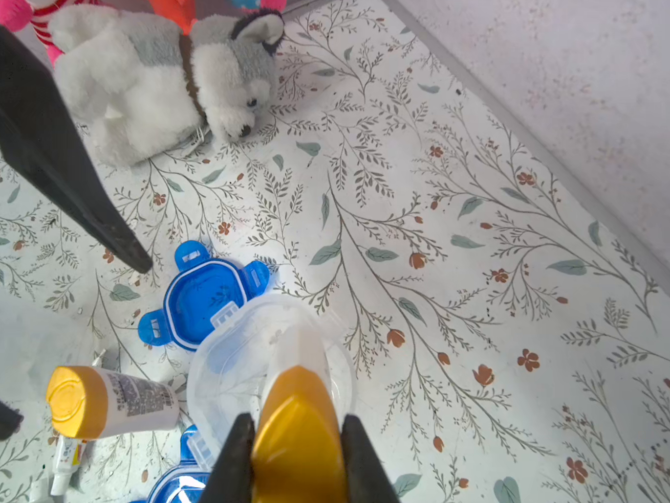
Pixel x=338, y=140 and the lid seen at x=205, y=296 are 22.6 cm apart.
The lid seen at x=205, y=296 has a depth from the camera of 31.4 cm.
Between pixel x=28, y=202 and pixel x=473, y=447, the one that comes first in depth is pixel x=473, y=447.
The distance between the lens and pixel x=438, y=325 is 30.8 cm.
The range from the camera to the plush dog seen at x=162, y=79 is 31.5 cm.
